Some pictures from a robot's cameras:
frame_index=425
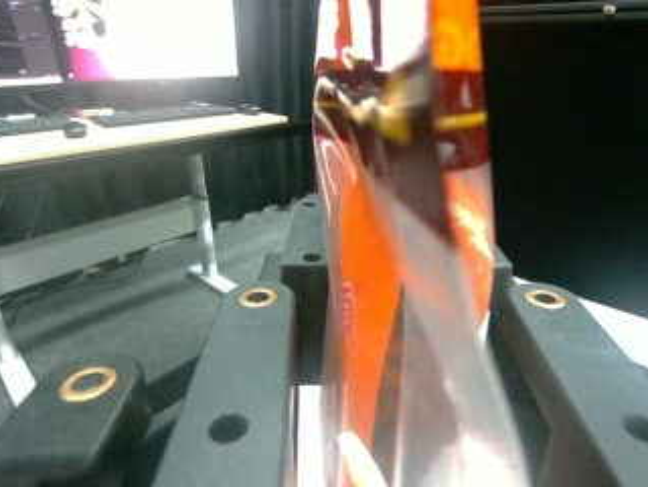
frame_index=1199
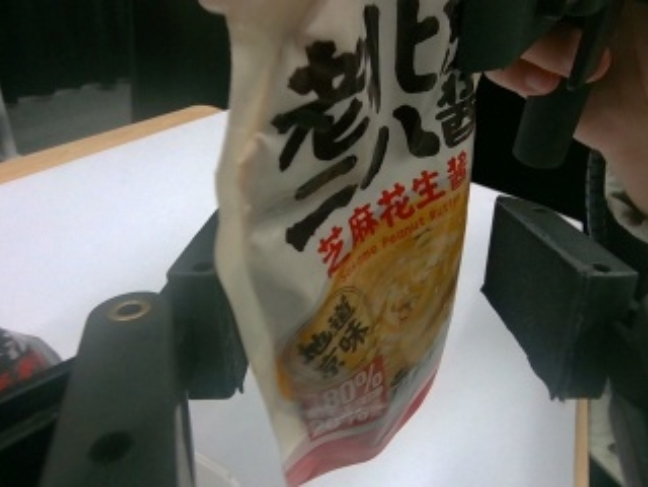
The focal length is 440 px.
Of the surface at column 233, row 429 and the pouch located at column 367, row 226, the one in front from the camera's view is the pouch located at column 367, row 226.
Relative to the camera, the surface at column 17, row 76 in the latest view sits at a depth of seven feet.
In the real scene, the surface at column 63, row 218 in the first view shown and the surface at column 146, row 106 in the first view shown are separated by two feet, point to point.
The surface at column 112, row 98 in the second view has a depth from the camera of eight feet.
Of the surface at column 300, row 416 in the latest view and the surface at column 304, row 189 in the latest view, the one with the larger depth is the surface at column 300, row 416 in the latest view.
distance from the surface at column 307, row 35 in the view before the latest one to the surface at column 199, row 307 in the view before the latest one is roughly five feet
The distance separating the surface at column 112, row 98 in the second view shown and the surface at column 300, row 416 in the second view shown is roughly nine feet.
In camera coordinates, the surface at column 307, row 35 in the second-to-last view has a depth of eight feet.
